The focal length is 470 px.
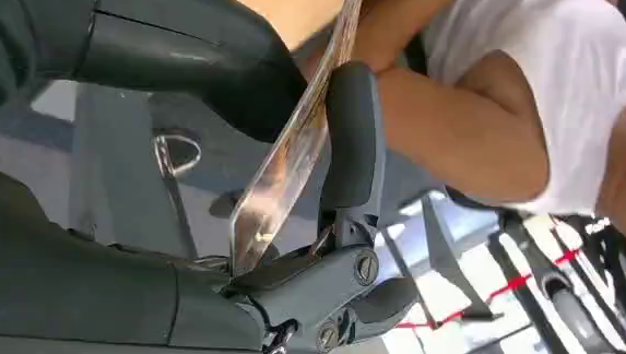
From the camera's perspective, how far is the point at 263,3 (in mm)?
541

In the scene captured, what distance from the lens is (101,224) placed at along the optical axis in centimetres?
121.1

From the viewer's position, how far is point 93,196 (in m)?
1.251

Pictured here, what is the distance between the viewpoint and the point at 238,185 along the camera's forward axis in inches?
98.82

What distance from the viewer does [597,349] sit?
156.2cm
